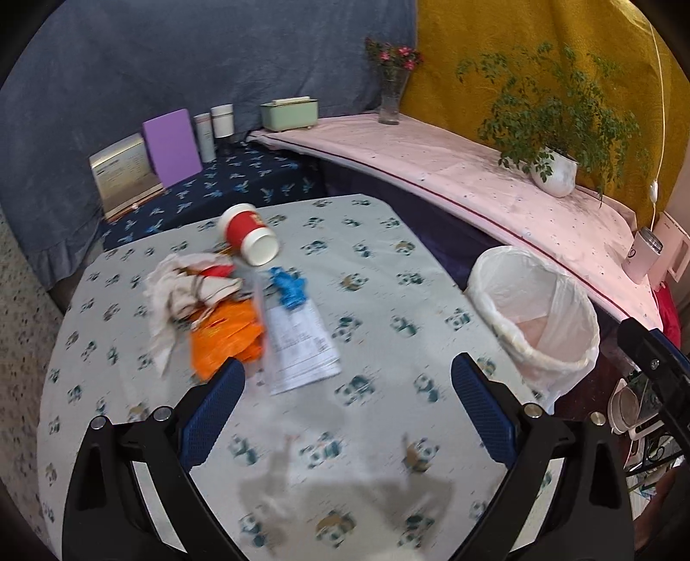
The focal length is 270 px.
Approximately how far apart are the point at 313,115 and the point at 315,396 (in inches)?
37.47

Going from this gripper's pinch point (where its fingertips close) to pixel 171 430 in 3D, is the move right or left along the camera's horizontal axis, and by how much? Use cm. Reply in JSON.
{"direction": "left", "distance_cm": 5.3}

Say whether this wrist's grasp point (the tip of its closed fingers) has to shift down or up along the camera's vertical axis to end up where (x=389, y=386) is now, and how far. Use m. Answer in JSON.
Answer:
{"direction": "down", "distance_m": 0.071}

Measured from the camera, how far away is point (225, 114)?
764 mm

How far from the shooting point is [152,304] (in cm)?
22.9

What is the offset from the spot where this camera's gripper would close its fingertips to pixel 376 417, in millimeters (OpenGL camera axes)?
(29, -94, -94)

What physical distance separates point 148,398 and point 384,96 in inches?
50.43

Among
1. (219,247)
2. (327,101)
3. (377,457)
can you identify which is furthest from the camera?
(327,101)

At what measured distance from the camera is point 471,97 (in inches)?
32.54

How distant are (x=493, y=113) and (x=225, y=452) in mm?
974

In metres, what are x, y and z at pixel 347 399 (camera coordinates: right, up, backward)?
(0.002, -0.115, -0.238)

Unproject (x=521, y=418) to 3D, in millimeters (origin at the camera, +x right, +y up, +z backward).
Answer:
(56, -44, -63)

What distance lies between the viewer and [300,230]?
43.5cm

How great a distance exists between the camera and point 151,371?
9.33 inches

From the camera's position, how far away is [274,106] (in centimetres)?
75.4

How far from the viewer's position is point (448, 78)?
2.730ft

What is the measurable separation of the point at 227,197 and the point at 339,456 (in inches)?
25.74

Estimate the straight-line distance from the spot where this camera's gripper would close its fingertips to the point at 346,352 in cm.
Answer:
15.1

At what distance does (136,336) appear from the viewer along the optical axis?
0.268 m

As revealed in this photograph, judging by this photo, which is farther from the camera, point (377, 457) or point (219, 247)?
point (219, 247)

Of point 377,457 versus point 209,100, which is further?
point 209,100

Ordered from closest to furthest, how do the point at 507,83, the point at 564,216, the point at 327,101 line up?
the point at 564,216
the point at 507,83
the point at 327,101

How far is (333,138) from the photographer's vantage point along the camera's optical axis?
2.562 ft

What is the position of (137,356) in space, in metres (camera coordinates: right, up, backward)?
(-0.263, -0.096, -0.248)

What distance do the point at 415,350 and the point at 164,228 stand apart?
60.4 cm

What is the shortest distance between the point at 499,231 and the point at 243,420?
0.504 m

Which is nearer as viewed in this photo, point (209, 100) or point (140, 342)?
point (140, 342)
